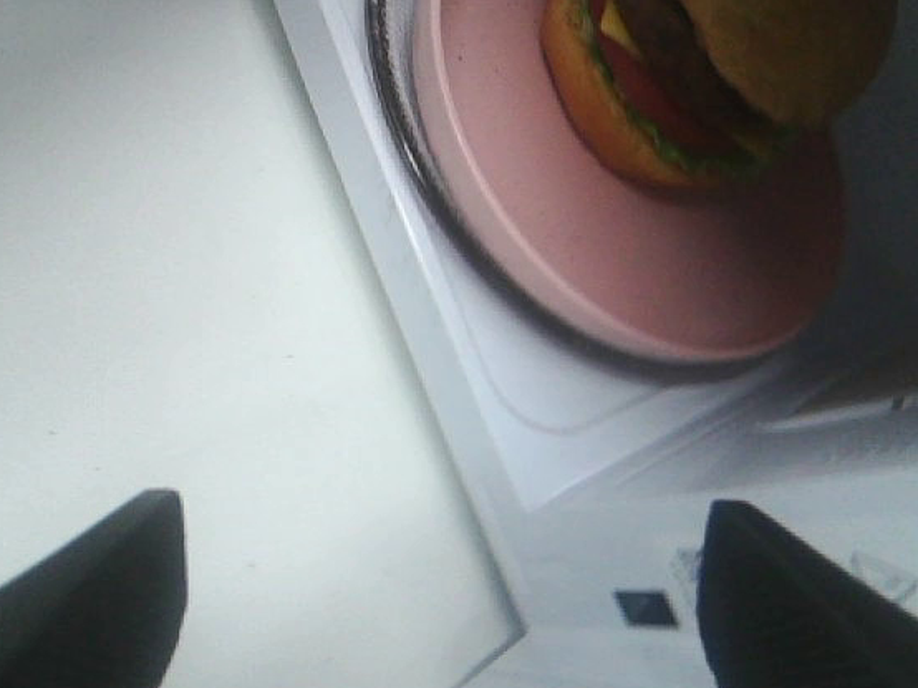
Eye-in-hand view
To push the burger off the nearer of the photo's left and right edges, which side of it do I poke, right or left? left
If the photo were rotated 360 degrees, which side would the burger end up on, left or right? right
Ignoring the half of the frame that the part of the pink plate at [688, 277] is in, which half remains to look at, right or left? left
